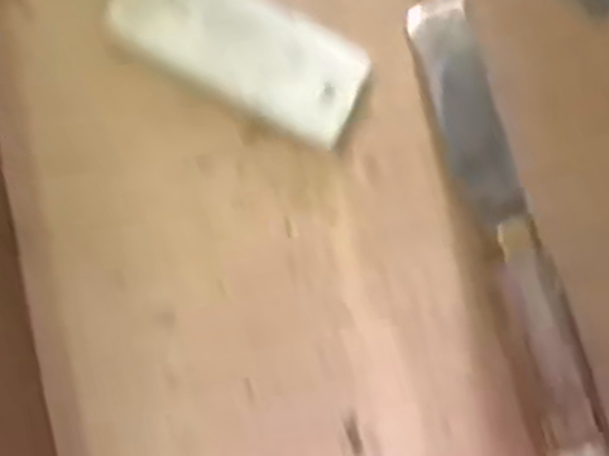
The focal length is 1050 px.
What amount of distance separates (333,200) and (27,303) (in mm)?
130

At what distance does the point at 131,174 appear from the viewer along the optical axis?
0.425 m

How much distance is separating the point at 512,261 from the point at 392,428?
3.68 inches

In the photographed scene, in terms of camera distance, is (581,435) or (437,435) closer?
(581,435)

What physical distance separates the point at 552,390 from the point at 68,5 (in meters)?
0.244

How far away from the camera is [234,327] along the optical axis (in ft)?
1.454

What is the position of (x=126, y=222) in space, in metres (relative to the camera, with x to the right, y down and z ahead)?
(-0.072, -0.002, 0.430)

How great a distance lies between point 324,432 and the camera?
447mm

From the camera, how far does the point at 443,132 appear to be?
1.385ft

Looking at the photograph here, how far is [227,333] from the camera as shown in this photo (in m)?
0.443

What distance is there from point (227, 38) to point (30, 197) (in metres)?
0.100

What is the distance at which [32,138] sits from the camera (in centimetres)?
41.6

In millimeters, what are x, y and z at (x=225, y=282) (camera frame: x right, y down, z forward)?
(-33, 23, 440)

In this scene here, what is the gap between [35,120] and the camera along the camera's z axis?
0.416 metres

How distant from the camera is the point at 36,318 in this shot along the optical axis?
0.431m

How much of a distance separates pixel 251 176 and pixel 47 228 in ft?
0.275

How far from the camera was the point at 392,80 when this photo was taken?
0.422 m

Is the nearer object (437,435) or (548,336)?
(548,336)

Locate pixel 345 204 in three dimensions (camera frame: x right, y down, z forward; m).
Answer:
(0.017, -0.010, 0.435)

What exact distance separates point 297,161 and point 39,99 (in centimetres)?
10.5
